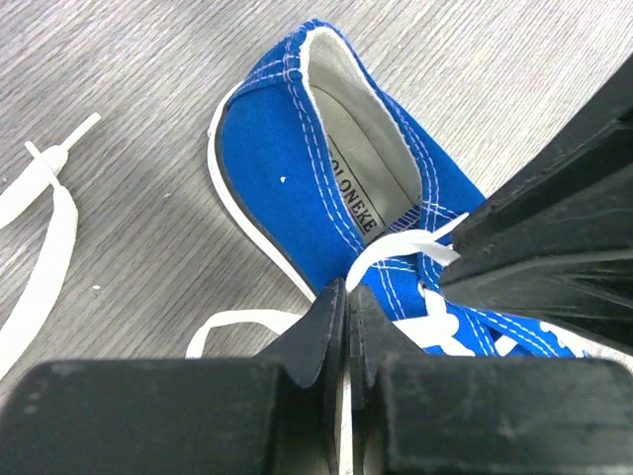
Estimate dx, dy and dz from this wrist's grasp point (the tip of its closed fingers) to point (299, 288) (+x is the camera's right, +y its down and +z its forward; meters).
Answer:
(-0.017, 0.003, 0.039)

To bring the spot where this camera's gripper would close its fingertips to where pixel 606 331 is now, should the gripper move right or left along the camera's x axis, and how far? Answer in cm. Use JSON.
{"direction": "right", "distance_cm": 6.0}

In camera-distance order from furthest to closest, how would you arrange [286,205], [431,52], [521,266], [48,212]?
[431,52] > [48,212] > [286,205] > [521,266]

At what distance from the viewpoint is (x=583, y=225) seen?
0.074 metres

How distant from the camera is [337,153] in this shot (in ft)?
0.535

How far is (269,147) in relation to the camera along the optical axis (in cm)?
13.9

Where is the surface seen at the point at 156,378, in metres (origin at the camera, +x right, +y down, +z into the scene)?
(-0.012, 0.011, 0.034)

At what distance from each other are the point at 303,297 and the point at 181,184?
0.232 ft

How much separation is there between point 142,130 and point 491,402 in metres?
0.177

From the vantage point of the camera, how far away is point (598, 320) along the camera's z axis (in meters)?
0.098

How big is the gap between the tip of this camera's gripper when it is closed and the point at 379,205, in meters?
0.037

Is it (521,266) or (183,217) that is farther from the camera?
(183,217)

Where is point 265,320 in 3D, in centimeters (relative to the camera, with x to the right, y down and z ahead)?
(-2.2, 3.6, 19.0)

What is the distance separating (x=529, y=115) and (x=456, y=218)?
0.401 feet

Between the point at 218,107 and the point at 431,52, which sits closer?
the point at 218,107

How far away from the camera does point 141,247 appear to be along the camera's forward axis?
177 millimetres

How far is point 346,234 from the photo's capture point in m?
0.140

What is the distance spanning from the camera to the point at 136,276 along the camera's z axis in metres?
0.176

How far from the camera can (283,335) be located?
9.5cm

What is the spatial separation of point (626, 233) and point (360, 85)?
0.105m

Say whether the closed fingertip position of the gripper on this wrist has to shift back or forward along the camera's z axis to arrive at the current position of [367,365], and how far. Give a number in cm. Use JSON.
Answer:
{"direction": "back", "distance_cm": 7.4}

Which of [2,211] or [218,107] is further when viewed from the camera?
[218,107]

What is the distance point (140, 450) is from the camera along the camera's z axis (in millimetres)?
30

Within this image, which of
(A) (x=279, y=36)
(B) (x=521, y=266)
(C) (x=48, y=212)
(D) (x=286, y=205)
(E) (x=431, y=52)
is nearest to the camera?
(B) (x=521, y=266)

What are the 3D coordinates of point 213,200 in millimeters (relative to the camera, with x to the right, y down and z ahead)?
(-43, -16, 184)

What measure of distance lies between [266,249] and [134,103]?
0.079 meters

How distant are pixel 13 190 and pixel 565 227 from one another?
174 mm
